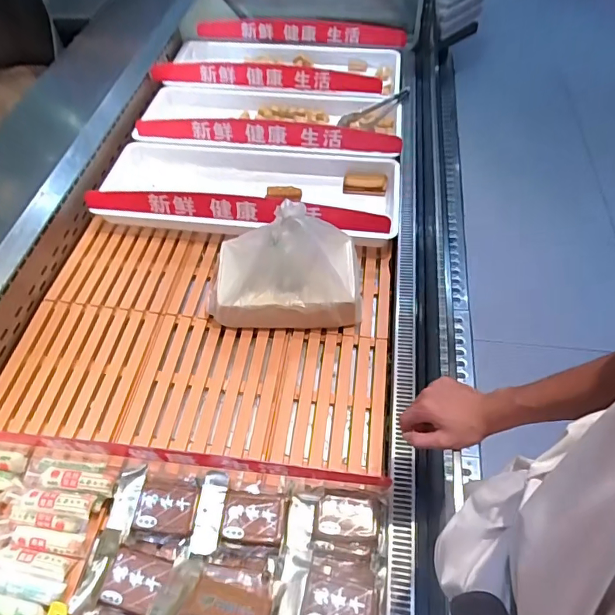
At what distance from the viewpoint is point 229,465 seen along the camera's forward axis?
28.68 inches

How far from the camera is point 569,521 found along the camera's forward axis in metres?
0.28

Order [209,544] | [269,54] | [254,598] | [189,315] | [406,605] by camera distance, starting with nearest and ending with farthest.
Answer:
1. [254,598]
2. [406,605]
3. [209,544]
4. [189,315]
5. [269,54]

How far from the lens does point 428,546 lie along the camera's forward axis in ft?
2.32

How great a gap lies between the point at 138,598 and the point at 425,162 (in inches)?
57.37

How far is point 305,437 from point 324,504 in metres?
0.18

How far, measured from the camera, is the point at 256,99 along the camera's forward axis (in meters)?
1.49

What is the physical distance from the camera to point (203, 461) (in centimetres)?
72.6

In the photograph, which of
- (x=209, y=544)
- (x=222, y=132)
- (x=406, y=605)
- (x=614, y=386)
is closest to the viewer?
(x=614, y=386)

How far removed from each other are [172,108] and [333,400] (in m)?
1.17

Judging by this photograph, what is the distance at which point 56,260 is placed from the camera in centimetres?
112.8

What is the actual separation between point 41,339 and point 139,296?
230mm

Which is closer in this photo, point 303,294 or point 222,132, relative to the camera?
point 303,294

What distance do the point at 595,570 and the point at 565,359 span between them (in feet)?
5.73

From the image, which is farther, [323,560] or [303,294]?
[303,294]

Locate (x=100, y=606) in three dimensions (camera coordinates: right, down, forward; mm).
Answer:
(-310, 447, 667)

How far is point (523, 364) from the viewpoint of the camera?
5.784 feet

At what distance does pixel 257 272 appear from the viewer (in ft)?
3.11

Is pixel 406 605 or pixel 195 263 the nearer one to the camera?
pixel 406 605

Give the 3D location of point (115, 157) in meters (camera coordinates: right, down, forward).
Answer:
(-0.565, -0.438, 1.357)

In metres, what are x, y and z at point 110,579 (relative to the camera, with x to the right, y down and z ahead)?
(-0.299, 0.413, 0.680)

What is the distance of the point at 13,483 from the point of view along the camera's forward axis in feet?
2.61

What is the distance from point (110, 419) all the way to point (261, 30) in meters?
1.39
